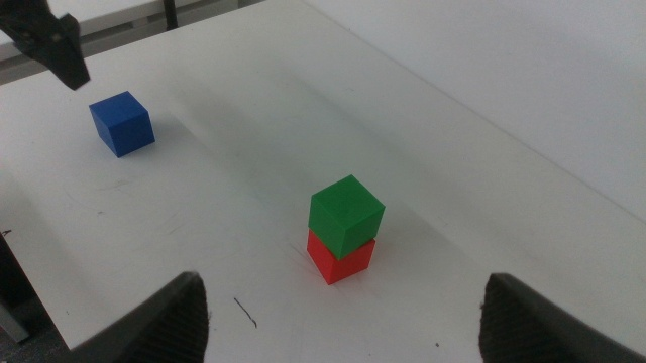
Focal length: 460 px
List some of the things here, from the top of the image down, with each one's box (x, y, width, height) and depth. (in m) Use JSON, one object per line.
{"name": "blue cube", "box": [89, 92, 66, 65], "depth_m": 0.537}
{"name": "green cube", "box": [309, 175, 76, 85], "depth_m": 0.415}
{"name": "red cube", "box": [307, 230, 68, 54], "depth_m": 0.457}

